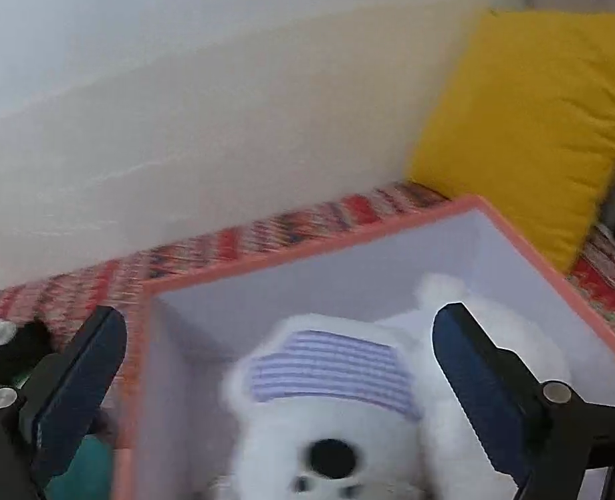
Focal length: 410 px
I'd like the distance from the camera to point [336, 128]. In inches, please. around 28.1 in
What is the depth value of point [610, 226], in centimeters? around 51.4 cm
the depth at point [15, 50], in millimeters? around 521 mm
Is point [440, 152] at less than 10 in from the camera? no
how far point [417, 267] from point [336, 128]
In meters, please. around 0.378 m
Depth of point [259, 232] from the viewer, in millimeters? around 682 mm
